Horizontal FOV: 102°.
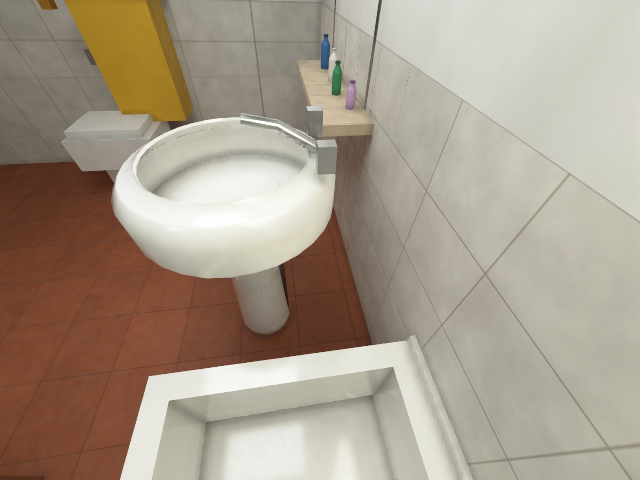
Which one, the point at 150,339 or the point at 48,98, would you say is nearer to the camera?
the point at 150,339

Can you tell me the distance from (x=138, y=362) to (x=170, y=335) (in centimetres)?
18.1

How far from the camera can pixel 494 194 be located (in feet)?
1.689

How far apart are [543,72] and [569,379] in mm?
480

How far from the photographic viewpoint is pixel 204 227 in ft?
1.975

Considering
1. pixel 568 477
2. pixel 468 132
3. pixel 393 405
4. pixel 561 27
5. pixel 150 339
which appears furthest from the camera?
pixel 150 339

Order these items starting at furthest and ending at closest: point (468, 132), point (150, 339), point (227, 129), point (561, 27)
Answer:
1. point (150, 339)
2. point (227, 129)
3. point (468, 132)
4. point (561, 27)

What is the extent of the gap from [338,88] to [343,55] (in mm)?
372

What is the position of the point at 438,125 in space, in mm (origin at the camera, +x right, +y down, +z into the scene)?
(311, -301, 676)

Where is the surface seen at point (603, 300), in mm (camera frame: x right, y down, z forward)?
(384, 82, 349)

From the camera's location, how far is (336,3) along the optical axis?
5.196ft

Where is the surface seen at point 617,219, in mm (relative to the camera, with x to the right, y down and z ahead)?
(377, -26, 327)

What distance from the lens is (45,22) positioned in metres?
1.891

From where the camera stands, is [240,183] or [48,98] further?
[48,98]

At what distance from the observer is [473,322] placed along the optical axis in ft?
1.993

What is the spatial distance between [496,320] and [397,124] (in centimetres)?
69.2

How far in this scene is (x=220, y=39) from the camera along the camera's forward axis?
210.4cm

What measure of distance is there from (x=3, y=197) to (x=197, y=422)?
9.124 ft

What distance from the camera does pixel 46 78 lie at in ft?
6.970

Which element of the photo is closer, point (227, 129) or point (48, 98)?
point (227, 129)

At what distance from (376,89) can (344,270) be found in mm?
1108

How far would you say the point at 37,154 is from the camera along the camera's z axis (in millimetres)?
2538

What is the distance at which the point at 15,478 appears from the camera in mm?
937
